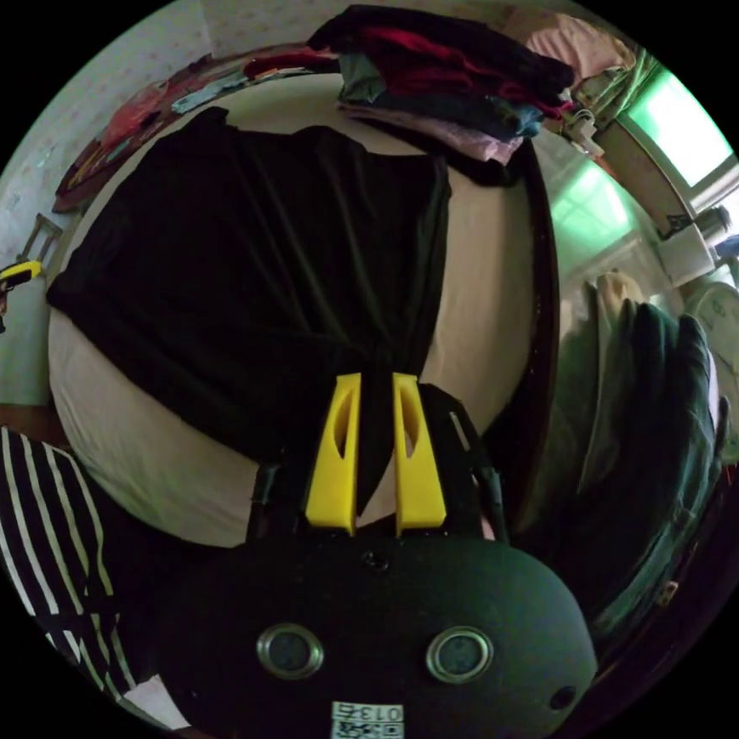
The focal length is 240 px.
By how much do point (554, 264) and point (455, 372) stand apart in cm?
17.1

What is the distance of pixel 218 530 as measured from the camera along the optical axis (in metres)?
0.195

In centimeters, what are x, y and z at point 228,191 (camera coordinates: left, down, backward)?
(18.8, -23.8, -23.5)

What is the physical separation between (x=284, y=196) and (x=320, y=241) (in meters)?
0.092

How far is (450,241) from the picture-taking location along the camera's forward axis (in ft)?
0.814

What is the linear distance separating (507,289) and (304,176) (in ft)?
0.950

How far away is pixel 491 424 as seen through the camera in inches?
8.75

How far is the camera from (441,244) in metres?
0.242

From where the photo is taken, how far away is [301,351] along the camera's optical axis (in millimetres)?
219

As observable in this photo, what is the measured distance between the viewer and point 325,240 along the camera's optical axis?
9.16 inches

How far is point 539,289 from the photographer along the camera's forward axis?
23.1cm

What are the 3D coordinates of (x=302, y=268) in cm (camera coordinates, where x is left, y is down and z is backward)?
(6.7, -10.1, -22.2)

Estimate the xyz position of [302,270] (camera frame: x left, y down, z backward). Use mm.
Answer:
(67, -98, -222)

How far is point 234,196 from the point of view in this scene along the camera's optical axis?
234 millimetres

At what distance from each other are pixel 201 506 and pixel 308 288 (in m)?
0.260

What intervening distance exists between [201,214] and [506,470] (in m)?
0.476

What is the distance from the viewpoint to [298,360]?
21.8cm

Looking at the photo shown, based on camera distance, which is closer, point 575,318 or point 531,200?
point 575,318

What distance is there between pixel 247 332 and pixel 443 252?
0.737 feet
